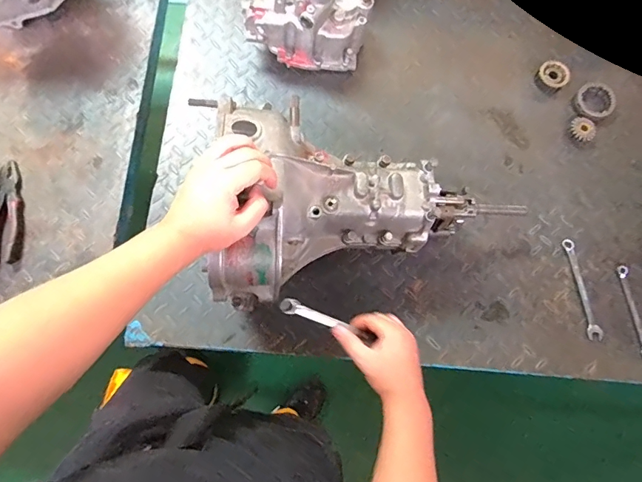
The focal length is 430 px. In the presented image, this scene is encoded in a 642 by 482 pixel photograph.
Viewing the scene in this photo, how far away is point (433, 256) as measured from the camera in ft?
2.49

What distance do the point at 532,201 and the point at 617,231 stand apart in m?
0.16

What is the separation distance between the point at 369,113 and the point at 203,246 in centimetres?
52.4

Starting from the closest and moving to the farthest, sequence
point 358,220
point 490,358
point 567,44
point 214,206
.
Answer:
point 214,206 < point 358,220 < point 490,358 < point 567,44

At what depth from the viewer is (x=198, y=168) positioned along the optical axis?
1.526 ft

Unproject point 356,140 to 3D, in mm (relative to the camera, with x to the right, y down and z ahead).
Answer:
(67, -193, 820)

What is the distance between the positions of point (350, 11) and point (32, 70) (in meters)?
0.65

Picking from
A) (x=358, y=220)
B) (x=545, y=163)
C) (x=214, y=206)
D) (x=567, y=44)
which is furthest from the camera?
(x=567, y=44)

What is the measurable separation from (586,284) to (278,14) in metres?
0.72

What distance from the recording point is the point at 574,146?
0.81 meters

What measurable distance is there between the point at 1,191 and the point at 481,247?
871mm

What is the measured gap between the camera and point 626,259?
76.1 cm

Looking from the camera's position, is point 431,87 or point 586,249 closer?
point 586,249

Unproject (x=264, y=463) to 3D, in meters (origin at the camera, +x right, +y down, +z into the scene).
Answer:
(-0.059, 0.231, 0.445)

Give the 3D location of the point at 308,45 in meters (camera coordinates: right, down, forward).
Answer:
(-0.024, -0.362, 0.795)

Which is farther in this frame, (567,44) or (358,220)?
(567,44)

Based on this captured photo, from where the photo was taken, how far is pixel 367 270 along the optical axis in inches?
29.88

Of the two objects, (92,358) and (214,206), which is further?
(214,206)

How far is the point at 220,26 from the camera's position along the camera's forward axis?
88.5cm

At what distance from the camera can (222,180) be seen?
1.444ft

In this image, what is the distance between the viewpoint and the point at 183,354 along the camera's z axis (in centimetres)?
121.7

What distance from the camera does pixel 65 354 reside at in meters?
0.33

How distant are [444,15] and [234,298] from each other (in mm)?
714
